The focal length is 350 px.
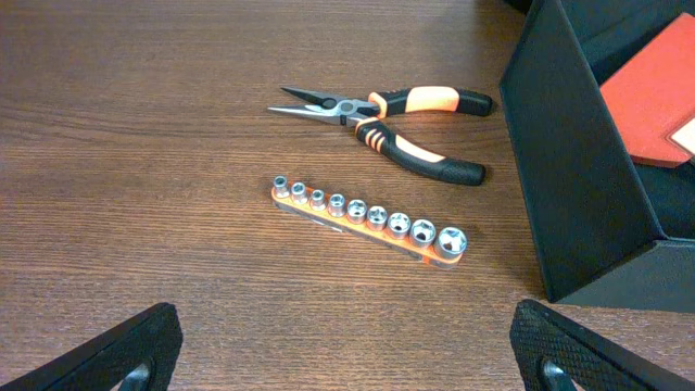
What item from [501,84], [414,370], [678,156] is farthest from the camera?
[501,84]

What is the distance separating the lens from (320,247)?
0.216 meters

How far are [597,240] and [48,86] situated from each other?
411mm

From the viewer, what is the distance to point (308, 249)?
21.5 cm

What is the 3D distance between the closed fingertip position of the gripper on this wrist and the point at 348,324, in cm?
10.3

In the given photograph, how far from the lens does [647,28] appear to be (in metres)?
0.229

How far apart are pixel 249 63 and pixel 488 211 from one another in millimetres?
234

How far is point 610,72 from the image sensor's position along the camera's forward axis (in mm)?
258

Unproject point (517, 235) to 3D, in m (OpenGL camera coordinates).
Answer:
(0.105, -0.024, -0.218)

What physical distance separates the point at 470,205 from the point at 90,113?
0.988 feet

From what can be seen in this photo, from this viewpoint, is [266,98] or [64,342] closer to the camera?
[64,342]

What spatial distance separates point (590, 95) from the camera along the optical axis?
0.534 feet

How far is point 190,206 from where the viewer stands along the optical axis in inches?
9.17

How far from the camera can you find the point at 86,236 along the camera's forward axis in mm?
222

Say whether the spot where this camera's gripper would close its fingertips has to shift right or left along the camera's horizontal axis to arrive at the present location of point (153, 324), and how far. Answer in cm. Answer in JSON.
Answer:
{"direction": "left", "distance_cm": 4.5}

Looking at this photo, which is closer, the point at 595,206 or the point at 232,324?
the point at 595,206

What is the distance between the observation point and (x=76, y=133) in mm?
270

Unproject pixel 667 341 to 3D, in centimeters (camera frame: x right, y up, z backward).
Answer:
(16.7, -7.6, -18.3)

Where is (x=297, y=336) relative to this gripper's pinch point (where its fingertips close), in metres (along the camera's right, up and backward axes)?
(-0.027, -0.041, -0.093)

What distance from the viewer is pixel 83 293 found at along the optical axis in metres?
0.203

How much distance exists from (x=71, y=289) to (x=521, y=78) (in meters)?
0.320

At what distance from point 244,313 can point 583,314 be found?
7.34 inches

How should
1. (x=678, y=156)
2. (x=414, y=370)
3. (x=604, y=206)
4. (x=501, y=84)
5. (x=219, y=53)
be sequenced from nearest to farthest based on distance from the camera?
1. (x=604, y=206)
2. (x=414, y=370)
3. (x=678, y=156)
4. (x=501, y=84)
5. (x=219, y=53)

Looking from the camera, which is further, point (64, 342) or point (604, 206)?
point (64, 342)

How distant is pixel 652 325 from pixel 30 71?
49.7 cm

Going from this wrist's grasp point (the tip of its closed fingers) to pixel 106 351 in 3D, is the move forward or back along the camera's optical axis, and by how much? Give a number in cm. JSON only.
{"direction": "back", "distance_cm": 2.8}

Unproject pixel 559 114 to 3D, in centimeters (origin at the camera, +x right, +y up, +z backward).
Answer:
(11.5, 4.4, -19.0)
